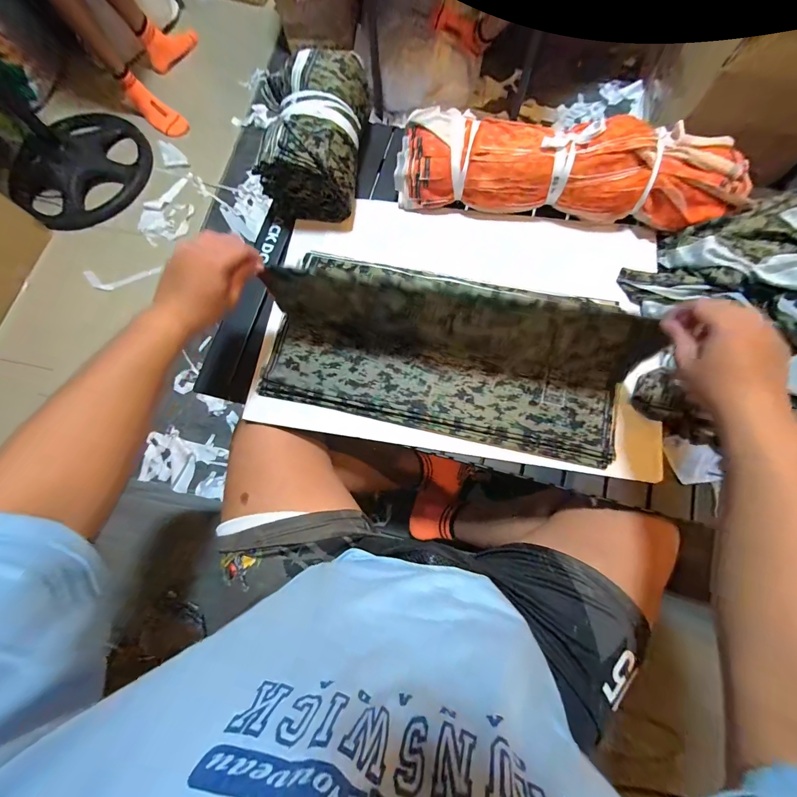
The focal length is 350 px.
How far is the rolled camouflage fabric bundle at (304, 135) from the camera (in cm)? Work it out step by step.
Endpoints: (317, 47), (305, 219)
True size ~ 28.8 cm
Size in the image = sqrt((317 - 305)**2 + (219 - 47)**2) = 172 px
Depth = focal length * true size / size in the image = 350 * 28.8 / 172 = 58.6 cm
